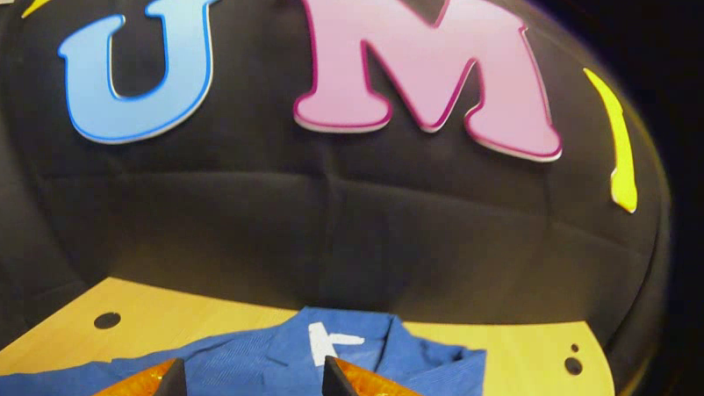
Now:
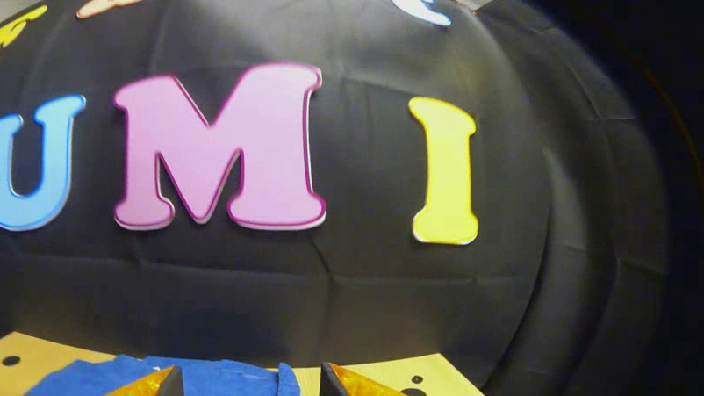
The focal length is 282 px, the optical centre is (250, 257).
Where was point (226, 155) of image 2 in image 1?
[460, 61]
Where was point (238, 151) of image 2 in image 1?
[473, 60]
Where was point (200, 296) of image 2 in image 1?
[416, 231]
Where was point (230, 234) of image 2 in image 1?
[462, 152]
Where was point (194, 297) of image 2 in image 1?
[408, 231]
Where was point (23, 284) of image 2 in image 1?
[137, 217]
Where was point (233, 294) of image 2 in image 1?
[454, 231]
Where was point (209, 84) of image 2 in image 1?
out of view
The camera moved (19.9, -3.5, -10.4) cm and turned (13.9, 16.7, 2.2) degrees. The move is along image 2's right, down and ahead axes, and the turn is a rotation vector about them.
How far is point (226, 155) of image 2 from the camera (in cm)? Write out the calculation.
Match in image 1: (460, 61)
Lens distortion: too large to triangulate
Depth ≈ 39.4 cm
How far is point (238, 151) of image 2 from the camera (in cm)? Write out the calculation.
Match in image 1: (473, 60)
Lens distortion: too large to triangulate
Depth ≈ 39.1 cm
